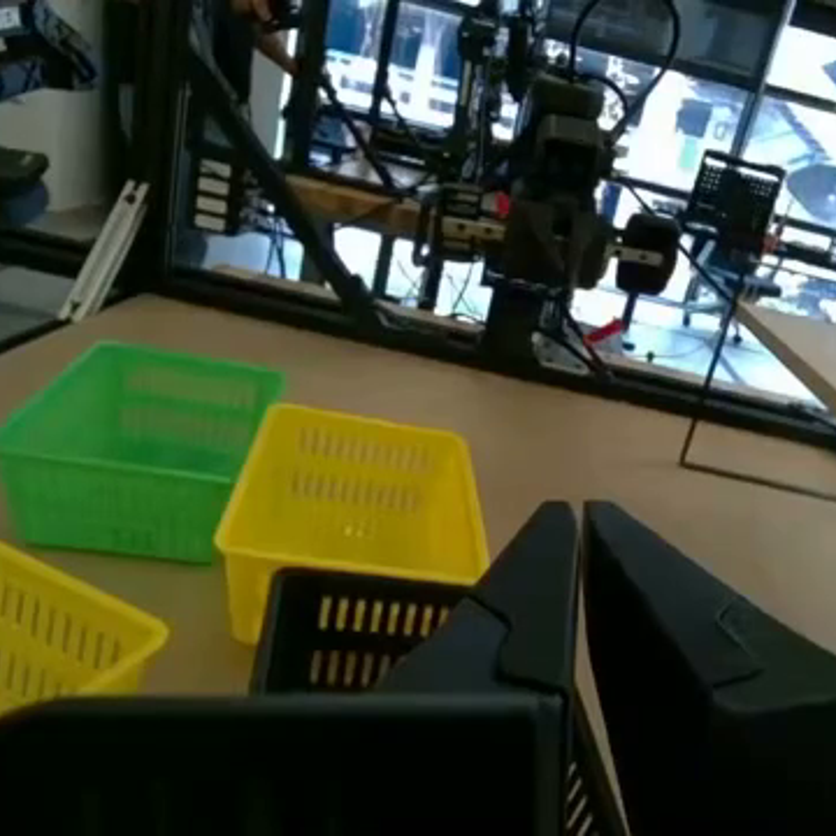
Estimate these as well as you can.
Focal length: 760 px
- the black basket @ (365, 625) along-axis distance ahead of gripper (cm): 17.0
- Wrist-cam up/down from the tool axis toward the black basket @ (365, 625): down
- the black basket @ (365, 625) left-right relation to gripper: left
